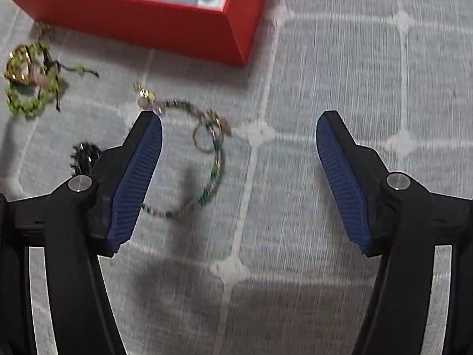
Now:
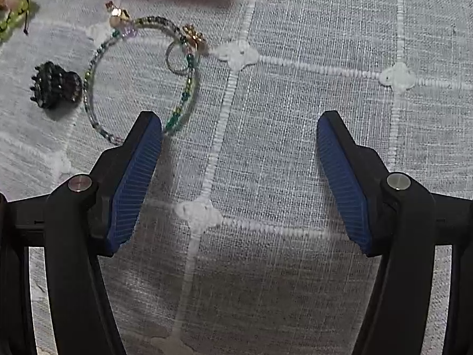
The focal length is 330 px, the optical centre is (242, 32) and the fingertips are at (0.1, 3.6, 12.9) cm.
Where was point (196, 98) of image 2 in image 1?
[222, 173]
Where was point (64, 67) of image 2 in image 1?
[100, 146]
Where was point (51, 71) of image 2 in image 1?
[89, 152]
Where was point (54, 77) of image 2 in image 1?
[93, 158]
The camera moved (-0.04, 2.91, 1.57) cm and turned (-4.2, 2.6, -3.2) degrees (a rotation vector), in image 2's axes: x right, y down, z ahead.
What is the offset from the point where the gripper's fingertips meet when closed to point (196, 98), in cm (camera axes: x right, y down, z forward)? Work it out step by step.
Match in image 1: (222, 173)
Lens distortion: too large to triangulate
Estimated depth ≈ 14.1 cm
Right of the camera = (x - centre x) * depth / focal length = (196 - 242) * 14.1 / 330 = -2.0 cm
Down from the camera = (y - centre y) * depth / focal length = (98 - 32) * 14.1 / 330 = 2.8 cm
Offset = (right, down, depth) - fingertips = (-2.0, 2.8, 14.1) - (0.1, 3.6, 12.9) = (-2.1, -0.8, 1.2) cm
Between the fingers? maybe
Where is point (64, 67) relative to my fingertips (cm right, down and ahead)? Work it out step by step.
Match in image 1: (100, 146)
Lens distortion: too large to triangulate
Estimated depth ≈ 15.3 cm
Right of the camera ≈ -9.2 cm
Down from the camera ≈ 1.8 cm
Offset = (right, down, depth) - fingertips = (-9.2, 1.8, 15.3) - (0.1, 3.6, 12.9) = (-9.3, -1.8, 2.4) cm
Between the fingers? no
